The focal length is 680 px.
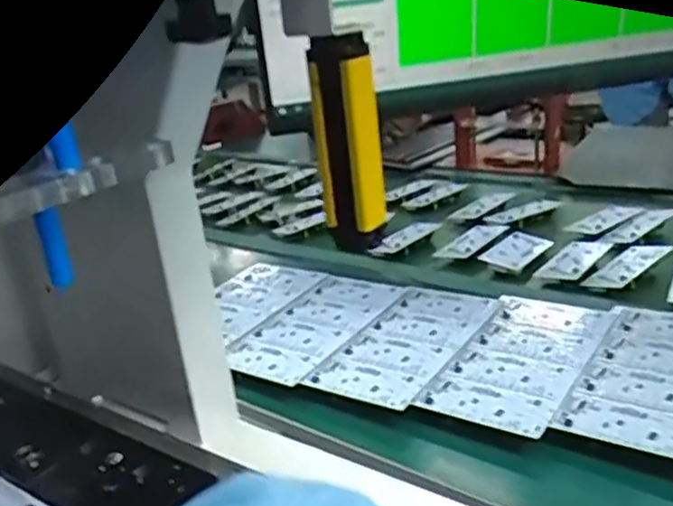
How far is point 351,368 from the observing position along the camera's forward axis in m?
0.643

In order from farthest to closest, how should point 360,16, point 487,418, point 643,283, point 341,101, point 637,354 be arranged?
point 643,283, point 637,354, point 487,418, point 360,16, point 341,101

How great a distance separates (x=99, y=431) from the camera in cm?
41.8

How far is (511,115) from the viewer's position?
995 mm

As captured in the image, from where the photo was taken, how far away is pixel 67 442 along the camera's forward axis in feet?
1.342

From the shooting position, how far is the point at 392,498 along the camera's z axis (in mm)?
505

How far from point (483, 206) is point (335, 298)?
289 mm

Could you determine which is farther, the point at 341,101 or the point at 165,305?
the point at 165,305

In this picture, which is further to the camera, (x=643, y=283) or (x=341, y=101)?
(x=643, y=283)

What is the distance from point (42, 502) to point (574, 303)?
1.788 ft

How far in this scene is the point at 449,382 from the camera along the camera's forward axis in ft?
1.999

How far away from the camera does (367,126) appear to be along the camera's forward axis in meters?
0.350

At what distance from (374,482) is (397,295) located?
0.272 m

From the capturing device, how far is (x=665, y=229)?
3.474 ft

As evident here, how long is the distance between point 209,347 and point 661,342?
1.384 feet

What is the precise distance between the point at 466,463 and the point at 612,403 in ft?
0.447

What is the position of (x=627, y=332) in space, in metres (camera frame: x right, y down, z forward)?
(0.281, 0.076, 0.660)

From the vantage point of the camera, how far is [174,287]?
50.8 cm

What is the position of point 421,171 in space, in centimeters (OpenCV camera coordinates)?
(13.7, -13.2, 110.5)

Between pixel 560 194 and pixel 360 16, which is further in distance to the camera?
pixel 560 194

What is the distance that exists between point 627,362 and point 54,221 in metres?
0.516

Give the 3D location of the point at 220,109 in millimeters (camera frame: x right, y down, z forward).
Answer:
(-223, -276, 1316)

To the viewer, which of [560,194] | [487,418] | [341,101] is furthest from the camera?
[560,194]
